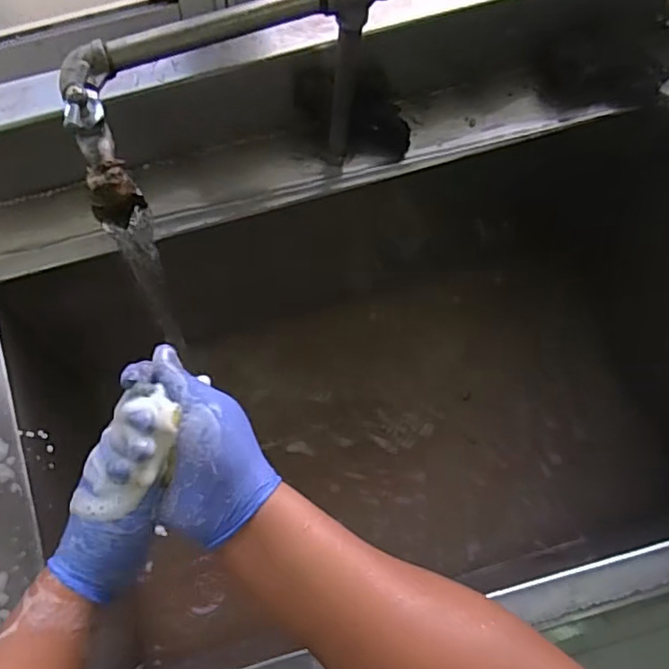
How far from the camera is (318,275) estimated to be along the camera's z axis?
3.148ft

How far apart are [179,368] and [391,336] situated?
596 millimetres

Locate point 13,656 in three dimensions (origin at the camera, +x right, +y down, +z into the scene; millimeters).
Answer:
(-205, 206, 347)

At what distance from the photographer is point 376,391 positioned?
37.83 inches

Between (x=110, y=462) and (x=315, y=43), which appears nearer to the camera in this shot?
(x=110, y=462)

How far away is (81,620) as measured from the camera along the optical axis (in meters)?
0.38

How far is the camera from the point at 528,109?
2.565 ft

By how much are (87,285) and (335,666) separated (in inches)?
18.85

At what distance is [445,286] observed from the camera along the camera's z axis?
100.0 cm

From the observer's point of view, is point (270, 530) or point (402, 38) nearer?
point (270, 530)

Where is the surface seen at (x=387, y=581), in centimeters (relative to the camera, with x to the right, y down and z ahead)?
(3.3, 15.7, 37.3)

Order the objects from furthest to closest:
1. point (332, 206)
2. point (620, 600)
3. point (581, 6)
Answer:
1. point (332, 206)
2. point (581, 6)
3. point (620, 600)

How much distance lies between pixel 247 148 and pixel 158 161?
10.4cm

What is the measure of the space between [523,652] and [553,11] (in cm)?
65.1

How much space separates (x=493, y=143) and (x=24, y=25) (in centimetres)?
52.6

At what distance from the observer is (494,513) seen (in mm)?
914

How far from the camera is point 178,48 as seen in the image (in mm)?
526

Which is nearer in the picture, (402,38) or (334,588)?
(334,588)

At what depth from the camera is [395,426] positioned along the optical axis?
0.94m

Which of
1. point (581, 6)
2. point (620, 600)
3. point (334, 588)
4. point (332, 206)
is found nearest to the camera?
point (334, 588)

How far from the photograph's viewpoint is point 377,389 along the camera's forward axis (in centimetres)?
96.3

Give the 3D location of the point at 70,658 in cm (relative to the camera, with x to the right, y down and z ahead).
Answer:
(-17.9, 22.1, 37.3)

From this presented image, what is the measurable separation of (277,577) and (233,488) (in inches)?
2.58
